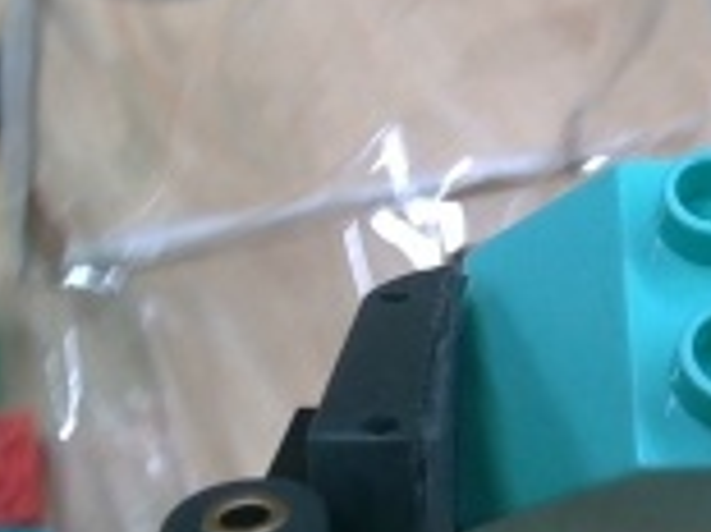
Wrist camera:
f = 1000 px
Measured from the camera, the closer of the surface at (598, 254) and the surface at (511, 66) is the surface at (598, 254).
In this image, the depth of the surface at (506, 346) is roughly 0.09 m.
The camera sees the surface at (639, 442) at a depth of 0.07 m.
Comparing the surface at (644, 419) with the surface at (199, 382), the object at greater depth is the surface at (199, 382).
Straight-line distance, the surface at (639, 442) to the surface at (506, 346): 0.02 m.
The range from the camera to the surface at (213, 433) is 0.31 m.
